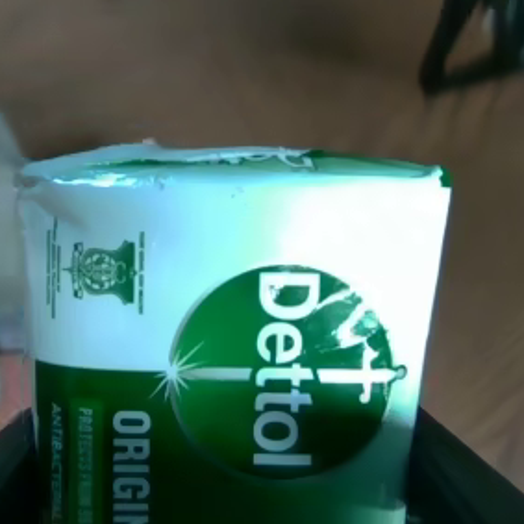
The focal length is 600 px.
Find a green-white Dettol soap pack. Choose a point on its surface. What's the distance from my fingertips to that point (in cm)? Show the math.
Where the fingertips would meet: pixel (200, 438), depth ≈ 9.5 cm
Green-white Dettol soap pack: pixel (232, 263), depth ≈ 7.1 cm
Ahead = object depth - fingertip depth = 7.1 - 9.5 = -2.4 cm
Right of the fingertips ≈ 0.4 cm
Down from the fingertips ≈ -2.9 cm
Straight-line distance = sqrt(ahead^2 + right^2 + down^2) = sqrt((-2.4)^2 + 0.4^2 + (-2.9)^2) = 3.8 cm
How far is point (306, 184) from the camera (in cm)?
7.1
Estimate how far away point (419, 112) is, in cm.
48.8
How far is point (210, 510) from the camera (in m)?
0.074
